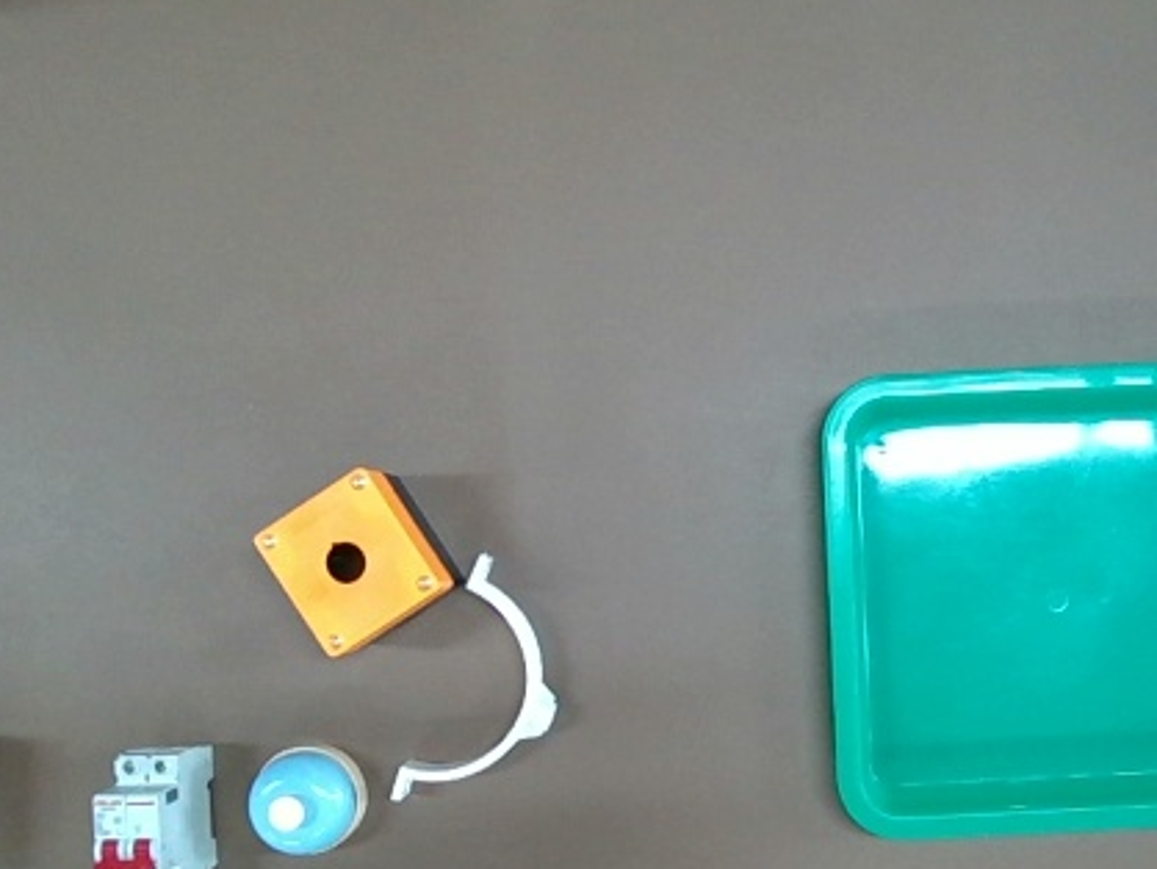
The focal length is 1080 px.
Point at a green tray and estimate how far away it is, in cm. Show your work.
Pixel: (1122, 593)
Opposite edges: (1111, 367), (1133, 829)
Span in pixels = √((1133 − 1111)² + (829 − 367)²) = 463 px
True span ≈ 26.4 cm
Distance = focal length × true span ÷ span in pixels = 1080 × 26.4 ÷ 463 = 61.6 cm
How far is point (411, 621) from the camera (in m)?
0.635
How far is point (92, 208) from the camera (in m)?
0.624
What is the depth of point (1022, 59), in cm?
62.0
